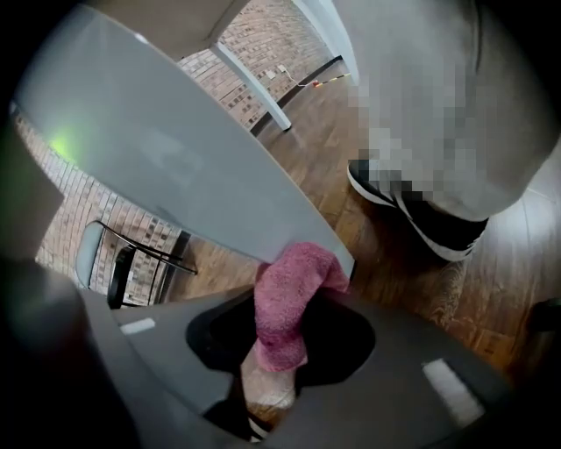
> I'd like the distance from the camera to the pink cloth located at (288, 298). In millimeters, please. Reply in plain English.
From the lens, the pink cloth located at (288, 298) is about 74 mm away.
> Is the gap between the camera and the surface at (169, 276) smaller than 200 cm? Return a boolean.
true
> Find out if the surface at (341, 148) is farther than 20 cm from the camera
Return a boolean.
true
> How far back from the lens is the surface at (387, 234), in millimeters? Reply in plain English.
From the viewpoint of this photo, the surface at (387, 234) is 218 mm away.
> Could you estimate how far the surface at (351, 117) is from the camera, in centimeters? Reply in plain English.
The surface at (351, 117) sits 44.4 cm from the camera.
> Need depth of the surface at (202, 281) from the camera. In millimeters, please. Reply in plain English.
The surface at (202, 281) appears at a camera distance of 546 mm.
